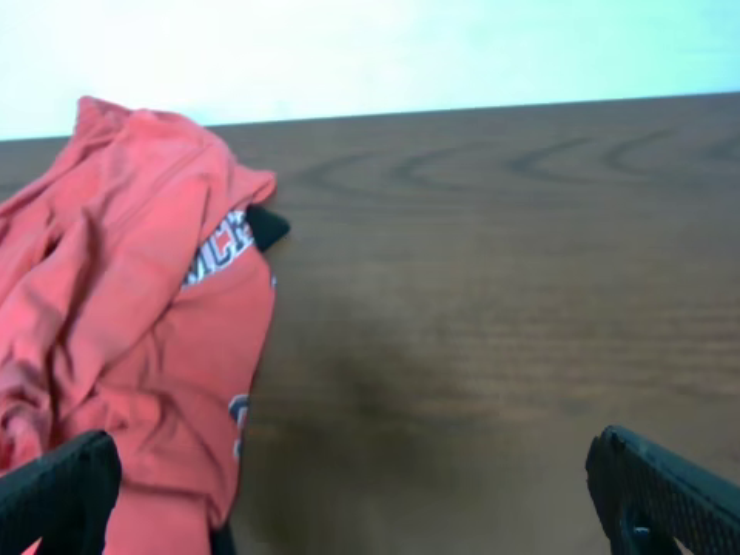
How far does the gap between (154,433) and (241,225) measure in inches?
7.23

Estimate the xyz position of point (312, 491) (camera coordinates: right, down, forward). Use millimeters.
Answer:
(-34, 125, 292)

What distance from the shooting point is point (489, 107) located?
0.55m

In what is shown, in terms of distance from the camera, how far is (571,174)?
1.557 ft

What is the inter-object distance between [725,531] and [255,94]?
0.52 meters

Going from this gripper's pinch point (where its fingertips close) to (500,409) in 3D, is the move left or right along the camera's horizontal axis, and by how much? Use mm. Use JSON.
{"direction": "right", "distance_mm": 87}

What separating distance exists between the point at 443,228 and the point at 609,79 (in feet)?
0.92

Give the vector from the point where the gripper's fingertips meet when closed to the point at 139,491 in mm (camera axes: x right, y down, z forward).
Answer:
(-116, 77, 159)

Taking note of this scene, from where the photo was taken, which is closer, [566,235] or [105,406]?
[105,406]

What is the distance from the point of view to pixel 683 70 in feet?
1.77

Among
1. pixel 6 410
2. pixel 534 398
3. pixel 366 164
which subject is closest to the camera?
pixel 6 410

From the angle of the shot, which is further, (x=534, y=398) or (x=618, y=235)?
(x=618, y=235)

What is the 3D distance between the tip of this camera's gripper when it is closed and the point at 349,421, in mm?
232

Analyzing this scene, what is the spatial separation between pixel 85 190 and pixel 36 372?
0.702 ft

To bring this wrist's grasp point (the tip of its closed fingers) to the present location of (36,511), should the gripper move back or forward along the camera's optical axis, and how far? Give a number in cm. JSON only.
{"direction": "back", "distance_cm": 2.5}

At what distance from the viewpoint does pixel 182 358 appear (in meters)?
0.32

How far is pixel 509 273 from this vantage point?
0.40m

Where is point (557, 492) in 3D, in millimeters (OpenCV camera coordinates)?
(108, 125, 292)

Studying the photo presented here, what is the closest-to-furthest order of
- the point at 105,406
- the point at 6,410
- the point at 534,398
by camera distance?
the point at 6,410 < the point at 105,406 < the point at 534,398

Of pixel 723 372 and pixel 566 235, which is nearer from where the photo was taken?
pixel 723 372

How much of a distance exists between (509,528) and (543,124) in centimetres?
40.3

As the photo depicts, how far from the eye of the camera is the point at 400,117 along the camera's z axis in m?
0.54

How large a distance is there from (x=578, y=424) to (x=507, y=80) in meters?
0.36

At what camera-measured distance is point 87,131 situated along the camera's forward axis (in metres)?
0.47

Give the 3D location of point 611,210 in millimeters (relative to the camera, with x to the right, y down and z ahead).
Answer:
(212, -59, 445)

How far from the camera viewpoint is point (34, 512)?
6.9 cm

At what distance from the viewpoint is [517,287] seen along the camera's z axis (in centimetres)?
38.9
